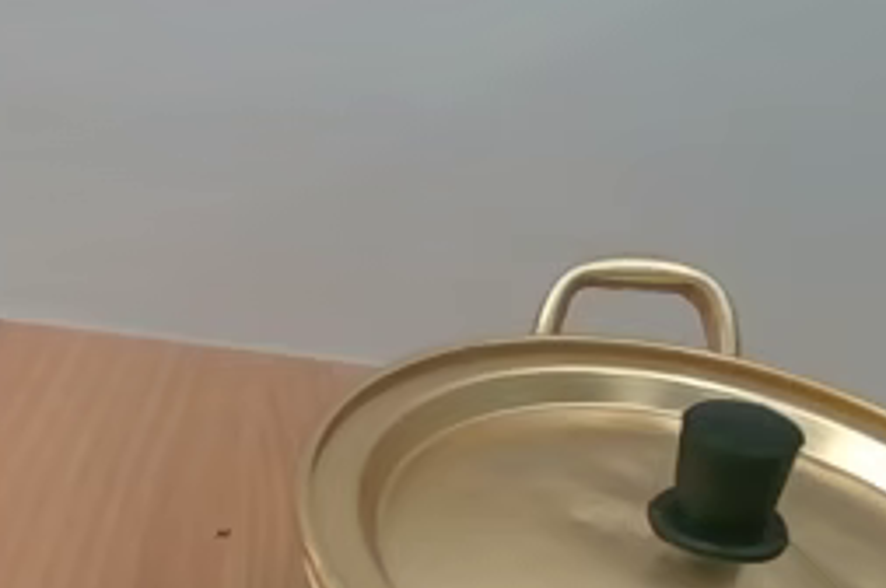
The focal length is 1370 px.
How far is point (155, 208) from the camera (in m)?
0.471
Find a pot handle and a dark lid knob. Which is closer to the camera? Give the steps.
Pot handle: pixel (607, 274), depth: about 35.8 cm
Dark lid knob: pixel (733, 460), depth: about 26.3 cm
Comparison: 26.3 < 35.8
Closer to the camera: dark lid knob
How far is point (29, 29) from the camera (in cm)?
44.0
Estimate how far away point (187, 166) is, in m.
0.461
